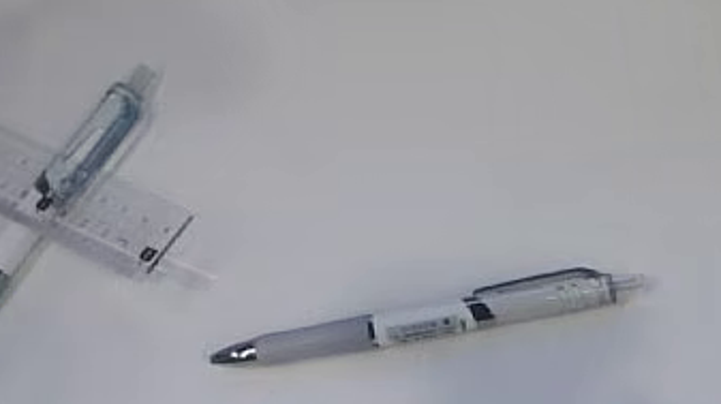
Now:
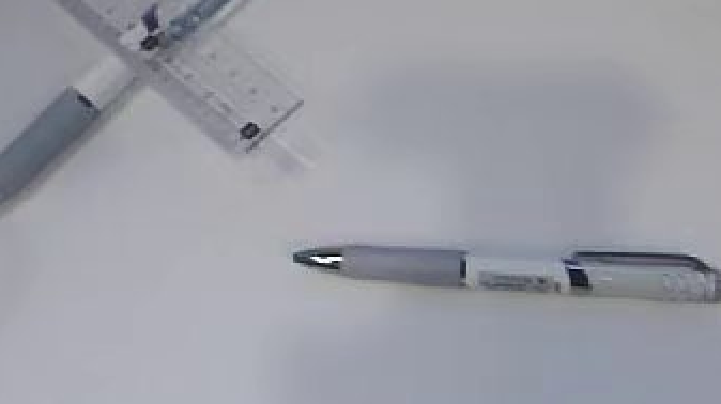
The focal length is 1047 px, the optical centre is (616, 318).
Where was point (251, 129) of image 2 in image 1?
[148, 253]
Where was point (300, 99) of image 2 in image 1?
[190, 214]
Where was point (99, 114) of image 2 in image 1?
[9, 279]
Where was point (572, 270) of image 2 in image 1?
[473, 305]
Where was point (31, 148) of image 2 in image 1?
out of view
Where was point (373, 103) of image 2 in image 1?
[260, 208]
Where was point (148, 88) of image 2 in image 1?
[51, 244]
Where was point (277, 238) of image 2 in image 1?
[193, 347]
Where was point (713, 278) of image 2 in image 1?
[605, 281]
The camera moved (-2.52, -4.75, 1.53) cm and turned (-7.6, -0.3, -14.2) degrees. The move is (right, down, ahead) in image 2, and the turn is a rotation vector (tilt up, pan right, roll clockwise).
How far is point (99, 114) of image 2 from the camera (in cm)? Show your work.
In image 1: (9, 279)
Lens distortion: too large to triangulate
Estimated depth: about 35.3 cm
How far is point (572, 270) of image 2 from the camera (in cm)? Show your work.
In image 1: (473, 305)
Lens distortion: small
Without the rotation = (473, 305) rotated by (7.6, 0.3, 14.2) degrees = (502, 132)
Shift in y = 132 - 270 = -138 px
Pixels from centre = 132 - 318 = -186 px
Depth = (focal length * move down - pixels from centre * move ahead) / shift = (1047 * (-4.75) - (-186) * 1.53) / (-138) = (-4973.25 - (-284.58)) / (-138) = -4688.67 / (-138) = 34.0 cm
